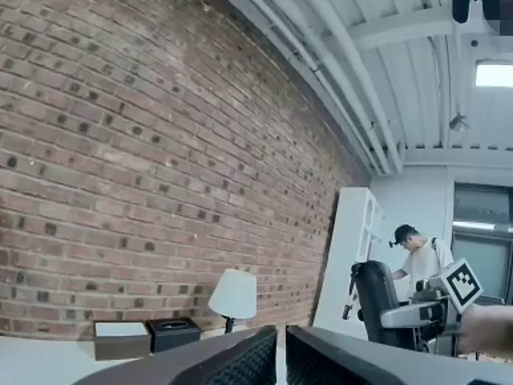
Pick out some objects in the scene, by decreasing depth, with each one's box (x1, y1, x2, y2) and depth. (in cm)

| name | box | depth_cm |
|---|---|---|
| white shelf cabinet | [314, 187, 383, 339] | 168.3 |
| black cap | [393, 224, 419, 244] | 162.4 |
| white table lamp | [209, 268, 256, 333] | 80.1 |
| black box | [146, 317, 202, 353] | 66.5 |
| black office chair | [351, 260, 424, 350] | 27.5 |

